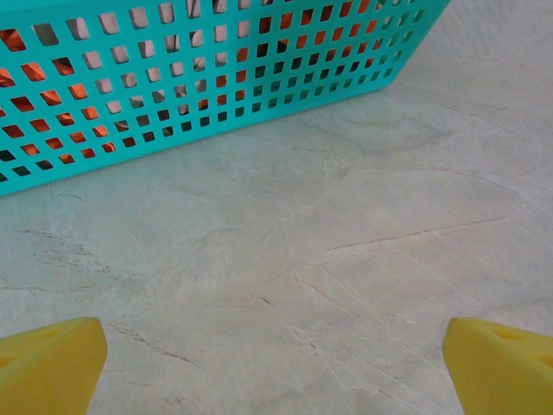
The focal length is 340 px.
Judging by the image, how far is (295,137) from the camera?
0.704 feet

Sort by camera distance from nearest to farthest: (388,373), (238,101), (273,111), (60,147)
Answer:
(388,373), (60,147), (238,101), (273,111)

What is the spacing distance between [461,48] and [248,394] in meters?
0.310

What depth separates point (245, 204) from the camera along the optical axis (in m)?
0.183

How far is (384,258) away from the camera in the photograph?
16.5 centimetres

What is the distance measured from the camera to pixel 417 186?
19.3 cm

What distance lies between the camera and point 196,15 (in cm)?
13.0

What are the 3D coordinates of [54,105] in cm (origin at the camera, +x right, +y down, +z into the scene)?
(-8.9, -4.2, 13.8)

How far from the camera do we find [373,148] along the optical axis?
0.210m

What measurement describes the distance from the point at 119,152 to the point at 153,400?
4.82 inches

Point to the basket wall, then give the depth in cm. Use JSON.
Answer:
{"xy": [260, 73], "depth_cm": 17.5}

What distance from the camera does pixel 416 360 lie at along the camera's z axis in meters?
0.137

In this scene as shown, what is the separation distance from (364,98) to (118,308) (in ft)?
0.664

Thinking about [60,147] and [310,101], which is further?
[310,101]

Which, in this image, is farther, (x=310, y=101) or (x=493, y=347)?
(x=310, y=101)

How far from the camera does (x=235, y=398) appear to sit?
12.8cm

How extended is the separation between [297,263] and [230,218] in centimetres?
4.3

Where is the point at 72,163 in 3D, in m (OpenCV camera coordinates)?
(-0.103, -0.023, 0.174)
